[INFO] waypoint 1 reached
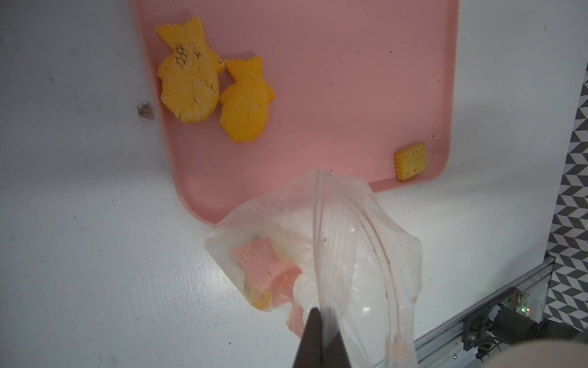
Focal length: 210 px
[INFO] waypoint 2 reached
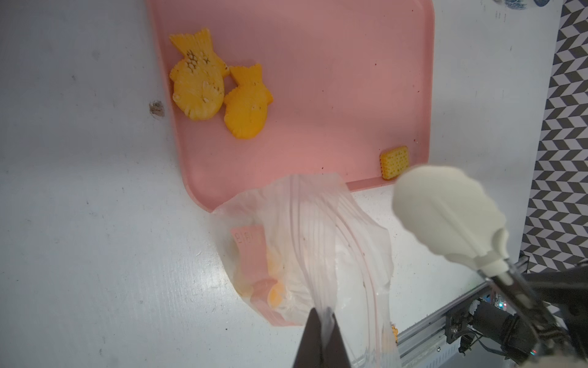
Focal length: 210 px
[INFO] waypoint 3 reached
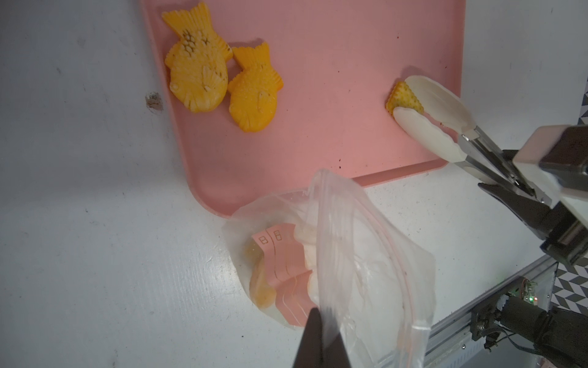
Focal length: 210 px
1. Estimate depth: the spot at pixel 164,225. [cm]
15.8
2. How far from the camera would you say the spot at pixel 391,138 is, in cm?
23.7
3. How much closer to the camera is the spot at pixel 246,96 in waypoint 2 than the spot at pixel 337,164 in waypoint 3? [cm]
3.6
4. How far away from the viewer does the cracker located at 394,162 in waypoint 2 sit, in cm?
27.8
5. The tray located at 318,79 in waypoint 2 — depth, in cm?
22.0
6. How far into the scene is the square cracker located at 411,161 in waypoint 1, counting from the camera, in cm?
25.0
